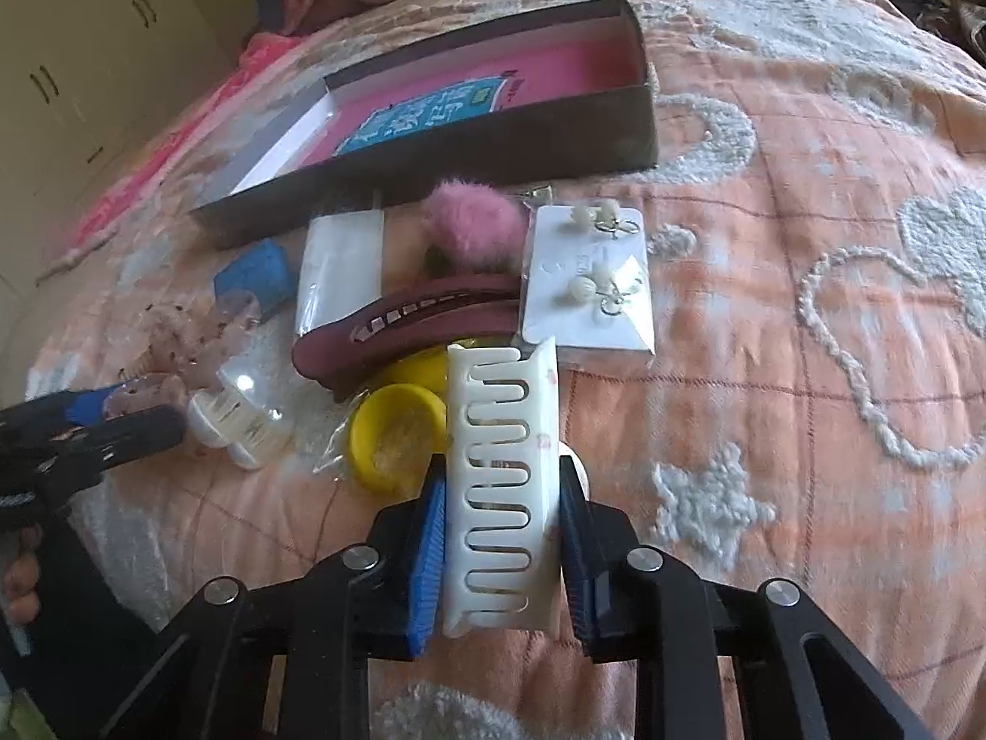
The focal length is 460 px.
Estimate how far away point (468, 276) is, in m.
0.163
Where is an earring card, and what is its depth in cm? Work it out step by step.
Pixel: (593, 276)
Endpoints: (523, 271), (649, 277)
Span in pixels = √((649 - 523)² + (277 - 271)²) = 126 px
Real span ≈ 4.1 cm
Distance = focal length × real span / span in pixels = 460 × 4.1 / 126 = 15.0 cm
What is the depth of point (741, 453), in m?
0.113
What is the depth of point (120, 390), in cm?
18.5
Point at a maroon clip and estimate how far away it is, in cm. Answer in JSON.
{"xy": [415, 322], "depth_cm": 15.4}
